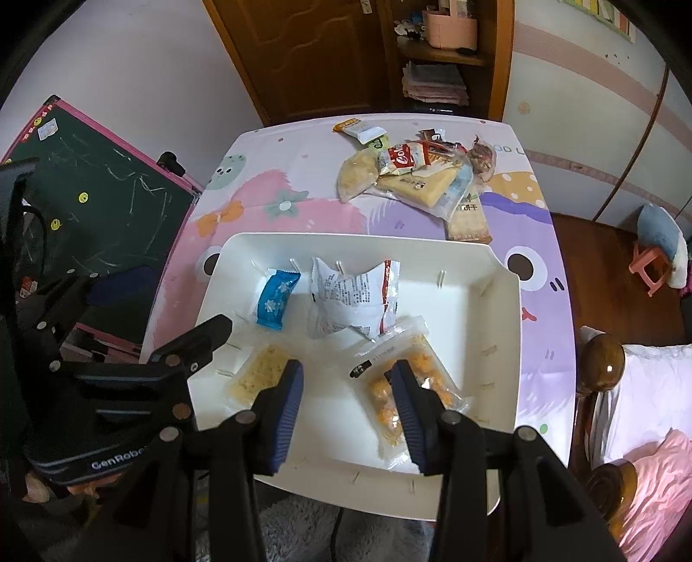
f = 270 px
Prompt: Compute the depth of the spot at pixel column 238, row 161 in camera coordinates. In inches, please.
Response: 19.7 inches

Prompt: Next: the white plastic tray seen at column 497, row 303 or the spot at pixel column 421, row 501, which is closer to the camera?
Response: the spot at pixel column 421, row 501

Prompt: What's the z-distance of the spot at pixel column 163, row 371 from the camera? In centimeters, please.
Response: 8.8 centimeters

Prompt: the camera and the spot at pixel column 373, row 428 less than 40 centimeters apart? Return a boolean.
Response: true

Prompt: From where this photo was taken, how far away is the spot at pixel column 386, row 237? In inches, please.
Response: 9.7 inches

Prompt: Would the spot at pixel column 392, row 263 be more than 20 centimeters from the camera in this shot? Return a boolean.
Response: true

